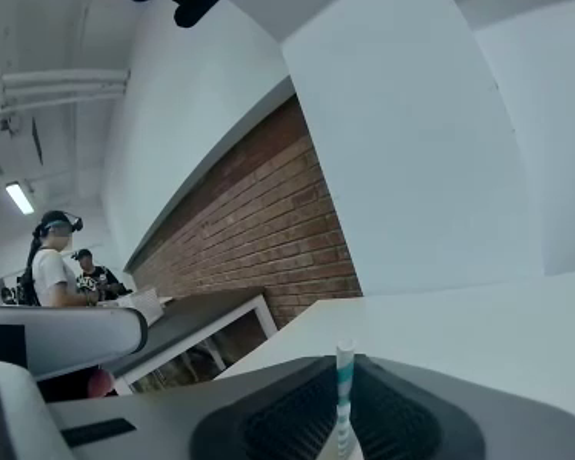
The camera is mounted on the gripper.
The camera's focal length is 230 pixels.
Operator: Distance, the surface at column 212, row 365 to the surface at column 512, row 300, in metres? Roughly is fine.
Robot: 2.41 m
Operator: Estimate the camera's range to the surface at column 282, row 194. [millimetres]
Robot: 936 mm
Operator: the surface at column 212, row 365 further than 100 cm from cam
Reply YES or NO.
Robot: YES
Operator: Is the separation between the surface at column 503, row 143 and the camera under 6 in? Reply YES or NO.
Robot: NO
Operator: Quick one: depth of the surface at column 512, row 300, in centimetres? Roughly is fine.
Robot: 26 cm
